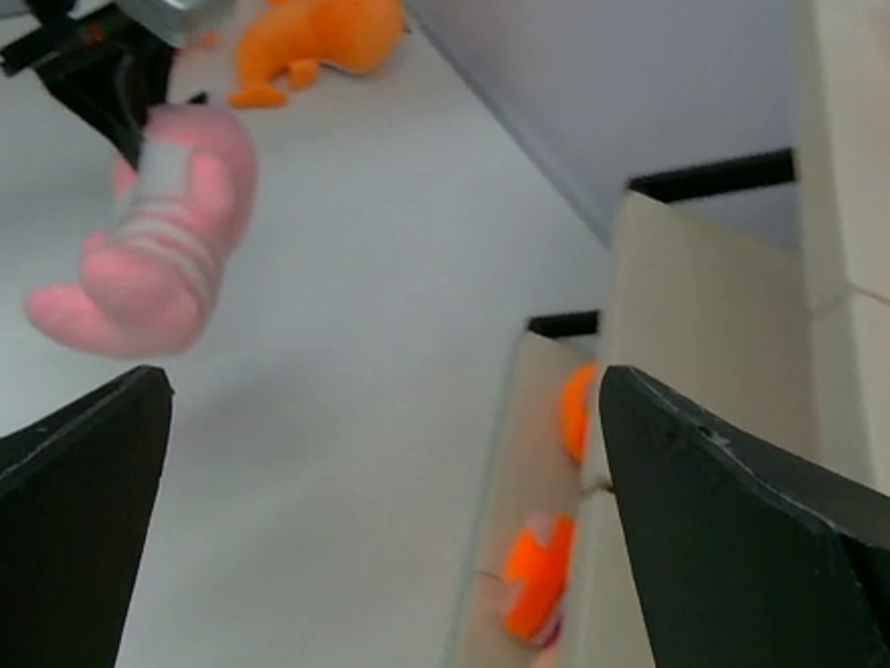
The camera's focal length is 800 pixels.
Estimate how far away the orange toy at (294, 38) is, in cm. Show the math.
Actual span: about 18.8 cm
Edges: (235, 51), (403, 17)
Span in the image = sqrt((403 - 235)^2 + (51 - 17)^2) = 171 px
Distance from the camera = focal length * actual span / span in the image = 800 * 18.8 / 171 = 88.0 cm
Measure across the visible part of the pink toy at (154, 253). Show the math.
Actual span: about 15.0 cm
Edges: (91, 350), (242, 122)
Span in the image = sqrt((242 - 91)^2 + (350 - 122)^2) = 273 px
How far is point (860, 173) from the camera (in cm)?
30.5
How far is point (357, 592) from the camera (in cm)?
59.0
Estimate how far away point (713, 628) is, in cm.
9.8
